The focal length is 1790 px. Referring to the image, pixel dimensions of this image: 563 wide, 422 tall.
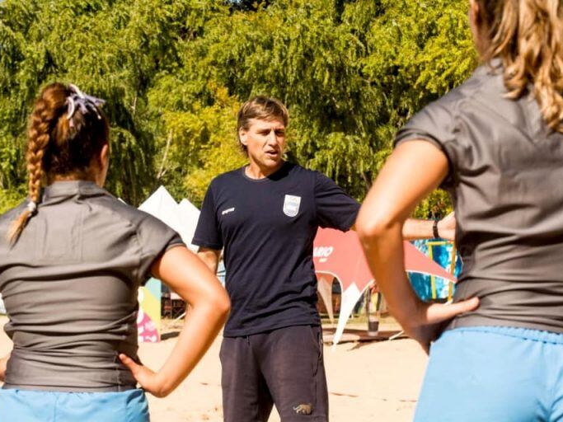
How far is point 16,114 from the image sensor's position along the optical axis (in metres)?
47.2

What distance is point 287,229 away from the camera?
29.4ft

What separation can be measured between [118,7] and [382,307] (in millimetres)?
13512

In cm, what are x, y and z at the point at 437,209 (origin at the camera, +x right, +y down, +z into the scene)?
(347, -3, 3981)

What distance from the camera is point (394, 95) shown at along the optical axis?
42.7 metres

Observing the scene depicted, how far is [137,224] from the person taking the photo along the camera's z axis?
5.03 metres

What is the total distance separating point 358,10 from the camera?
42.6 meters

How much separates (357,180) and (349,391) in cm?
2305

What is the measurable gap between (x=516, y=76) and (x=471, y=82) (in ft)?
0.50

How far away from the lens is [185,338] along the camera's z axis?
16.8ft

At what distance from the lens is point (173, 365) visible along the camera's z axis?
5117 millimetres

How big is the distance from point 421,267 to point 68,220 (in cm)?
2482

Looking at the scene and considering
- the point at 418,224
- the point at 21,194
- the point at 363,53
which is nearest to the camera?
the point at 418,224

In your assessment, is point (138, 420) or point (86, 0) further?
point (86, 0)

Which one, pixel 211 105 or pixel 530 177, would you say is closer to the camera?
pixel 530 177

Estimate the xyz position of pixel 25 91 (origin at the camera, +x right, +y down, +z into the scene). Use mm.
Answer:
(-6549, -3074, 45765)

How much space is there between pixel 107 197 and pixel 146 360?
2132 centimetres

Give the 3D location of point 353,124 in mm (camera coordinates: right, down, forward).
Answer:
(1662, -2016, 41431)

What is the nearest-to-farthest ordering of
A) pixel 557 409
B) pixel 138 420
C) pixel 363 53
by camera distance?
1. pixel 557 409
2. pixel 138 420
3. pixel 363 53

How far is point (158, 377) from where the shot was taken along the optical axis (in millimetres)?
5079

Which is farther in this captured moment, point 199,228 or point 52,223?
point 199,228

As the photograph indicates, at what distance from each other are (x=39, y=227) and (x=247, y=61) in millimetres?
36210

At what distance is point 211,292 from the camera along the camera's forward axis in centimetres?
501
